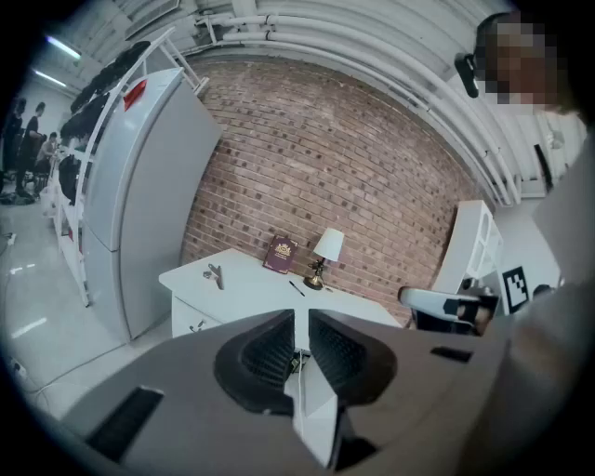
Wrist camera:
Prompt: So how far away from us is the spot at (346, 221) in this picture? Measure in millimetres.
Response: 930 mm

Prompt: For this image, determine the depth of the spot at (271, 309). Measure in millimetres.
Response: 491 mm

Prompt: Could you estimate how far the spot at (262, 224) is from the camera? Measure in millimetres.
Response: 924 mm

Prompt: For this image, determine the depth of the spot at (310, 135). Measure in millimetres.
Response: 862 mm

